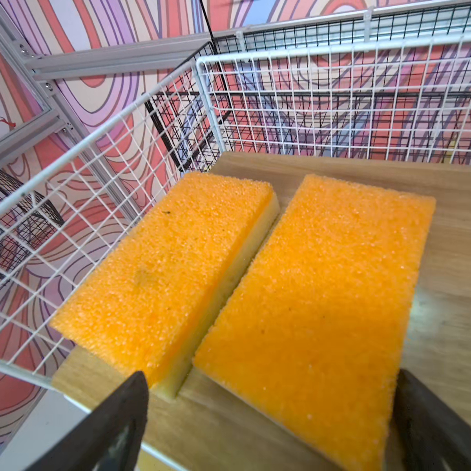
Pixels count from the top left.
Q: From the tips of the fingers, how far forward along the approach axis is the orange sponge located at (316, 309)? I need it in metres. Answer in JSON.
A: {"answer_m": 0.019}
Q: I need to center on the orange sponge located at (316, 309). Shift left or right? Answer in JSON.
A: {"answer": "right"}
